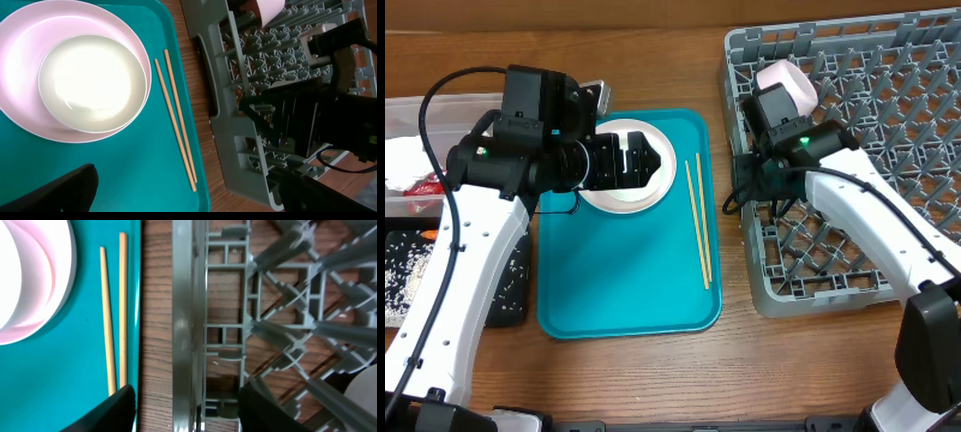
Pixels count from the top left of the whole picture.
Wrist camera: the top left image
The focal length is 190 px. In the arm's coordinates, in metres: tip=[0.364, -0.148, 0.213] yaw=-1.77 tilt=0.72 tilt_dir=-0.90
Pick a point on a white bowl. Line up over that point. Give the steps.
White bowl: at (91, 82)
Spot straight below the gripper: (116, 138)
Gap right in the picture ≈ -0.037 m
Gap up in the picture ≈ 0.078 m
Picture right, in the arm's axes = (cos(yaw), sin(yaw)) = (cos(-1.77), sin(-1.77)) = (-0.198, -0.980)
Picture up, in the arm's axes = (-sin(yaw), cos(yaw)) = (0.980, -0.198)
Move = gap right × picture right + gap up × picture up = -0.037 × (-0.198, -0.980) + 0.078 × (0.980, -0.198) = (0.084, 0.021) m
New position = tip + move = (0.364, -0.148) + (0.084, 0.021) = (0.448, -0.127) m
Length of the move = √(0.084² + 0.021²) = 0.087 m
Lined up before moving (within 0.02 m)? 0.087 ≥ 0.02, so no
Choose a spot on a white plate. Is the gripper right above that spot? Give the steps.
White plate: at (23, 112)
Spot straight below the gripper: (116, 138)
Gap right in the picture ≈ -0.107 m
Gap up in the picture ≈ 0.035 m
Picture right, in the arm's axes = (cos(yaw), sin(yaw)) = (cos(-1.77), sin(-1.77)) = (-0.198, -0.980)
Picture up, in the arm's axes = (-sin(yaw), cos(yaw)) = (0.980, -0.198)
Move = gap right × picture right + gap up × picture up = -0.107 × (-0.198, -0.980) + 0.035 × (0.980, -0.198) = (0.055, 0.098) m
New position = tip + move = (0.364, -0.148) + (0.055, 0.098) = (0.419, -0.050) m
Length of the move = √(0.055² + 0.098²) = 0.112 m
Lined up (within 0.02 m)? 0.112 ≥ 0.02, so no
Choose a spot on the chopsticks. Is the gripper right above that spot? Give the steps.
Chopsticks: at (176, 129)
Spot straight below the gripper: (116, 138)
Gap right in the picture ≈ 0.095 m
Gap up in the picture ≈ 0.011 m
Picture right, in the arm's axes = (cos(yaw), sin(yaw)) = (cos(-1.77), sin(-1.77)) = (-0.198, -0.980)
Picture up, in the arm's axes = (-sin(yaw), cos(yaw)) = (0.980, -0.198)
Move = gap right × picture right + gap up × picture up = 0.095 × (-0.198, -0.980) + 0.011 × (0.980, -0.198) = (-0.008, -0.095) m
New position = tip + move = (0.364, -0.148) + (-0.008, -0.095) = (0.356, -0.243) m
Length of the move = √((-0.008)² + (-0.095)²) = 0.095 m
Lined up (within 0.02 m)? 0.095 ≥ 0.02, so no
